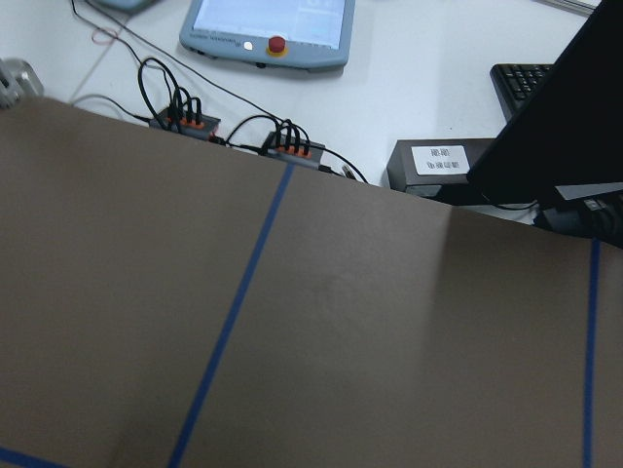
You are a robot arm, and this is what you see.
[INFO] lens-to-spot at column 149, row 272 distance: 0.490 m
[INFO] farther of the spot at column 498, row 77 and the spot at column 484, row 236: The spot at column 498, row 77
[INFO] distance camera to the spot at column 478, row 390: 0.483 m
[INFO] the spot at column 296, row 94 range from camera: 0.704 m
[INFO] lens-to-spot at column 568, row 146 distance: 0.500 m
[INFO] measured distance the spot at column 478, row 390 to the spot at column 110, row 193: 0.468 m
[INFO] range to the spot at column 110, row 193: 0.522 m
